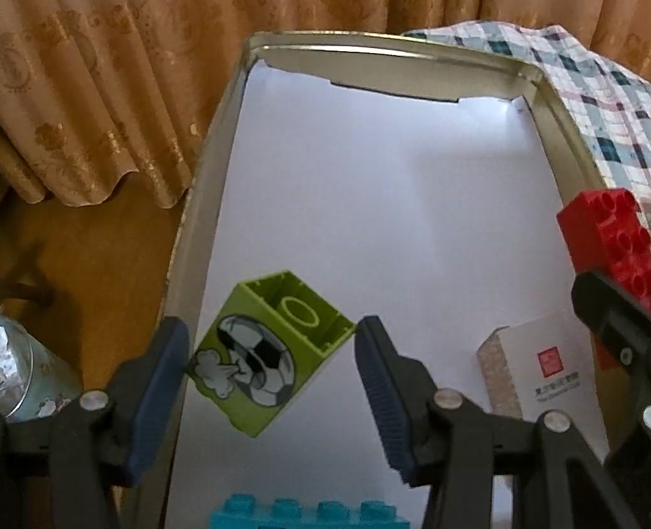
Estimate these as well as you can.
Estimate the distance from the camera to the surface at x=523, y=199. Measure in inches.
8

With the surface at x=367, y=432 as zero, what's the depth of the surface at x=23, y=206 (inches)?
30

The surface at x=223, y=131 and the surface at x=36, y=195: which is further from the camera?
surface at x=36, y=195

